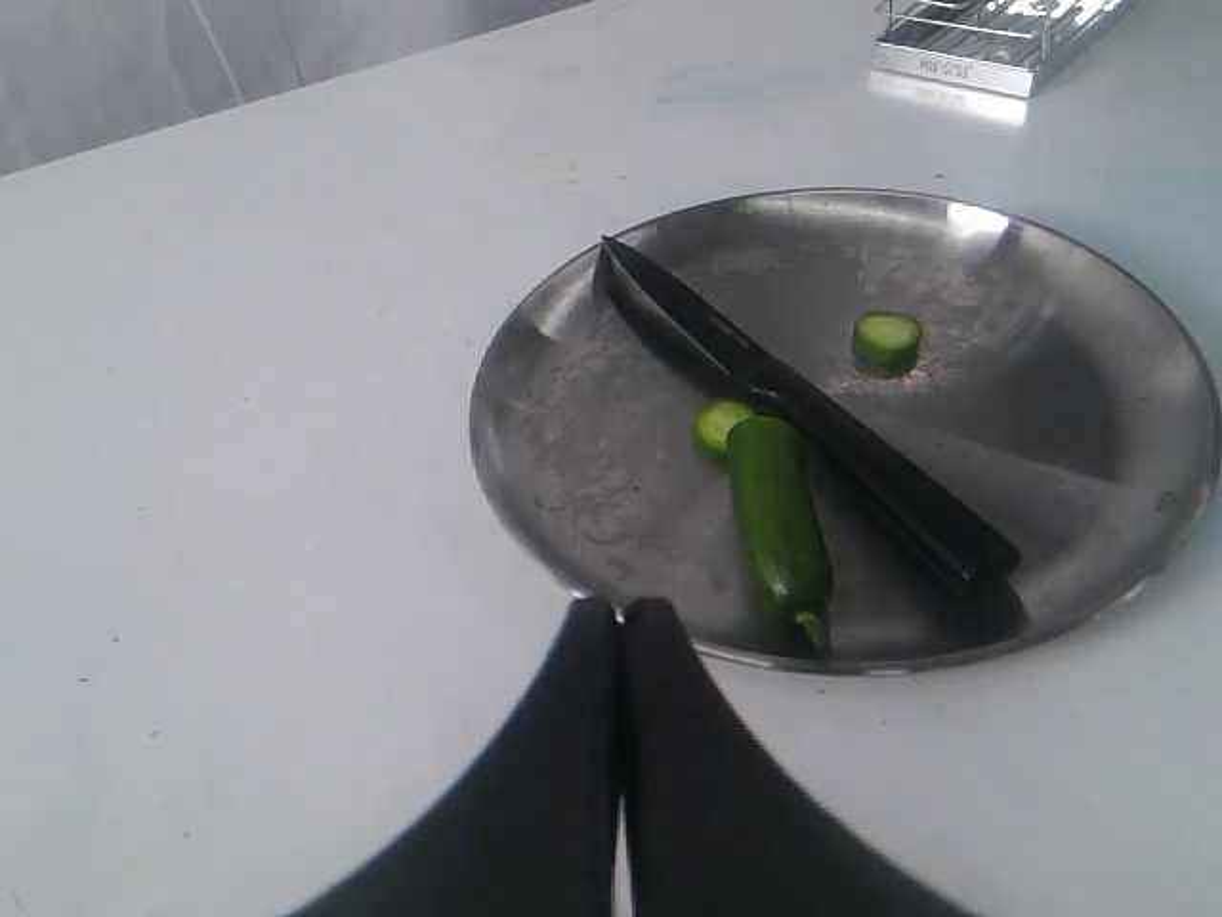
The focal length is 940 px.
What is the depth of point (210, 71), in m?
0.663
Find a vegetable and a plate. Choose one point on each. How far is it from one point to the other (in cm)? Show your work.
Vegetable: pixel (781, 512), depth ≈ 28.0 cm
Plate: pixel (575, 461), depth ≈ 32.8 cm
Difference across the image ≈ 6.4 cm
Depth difference = 32.8 - 28.0 = 4.8 cm
Total distance = √(difference across the image² + depth difference²) = √(6.4² + 4.8²) = 8.0 cm
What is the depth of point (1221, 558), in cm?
27.1
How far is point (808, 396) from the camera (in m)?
0.325
